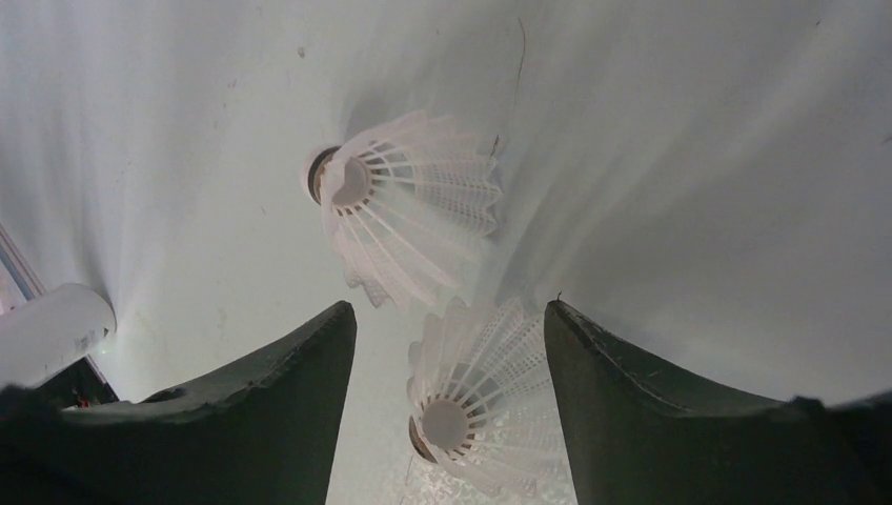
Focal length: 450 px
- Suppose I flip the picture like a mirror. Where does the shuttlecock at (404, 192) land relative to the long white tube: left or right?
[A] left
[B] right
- [A]
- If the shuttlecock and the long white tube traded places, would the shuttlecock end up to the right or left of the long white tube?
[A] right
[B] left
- [B]
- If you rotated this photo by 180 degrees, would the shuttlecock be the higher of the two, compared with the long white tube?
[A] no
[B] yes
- [A]
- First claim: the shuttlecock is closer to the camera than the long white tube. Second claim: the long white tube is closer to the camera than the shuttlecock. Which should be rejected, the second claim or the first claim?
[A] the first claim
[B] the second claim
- [B]
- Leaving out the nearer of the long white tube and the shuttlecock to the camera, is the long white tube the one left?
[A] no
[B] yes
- [B]
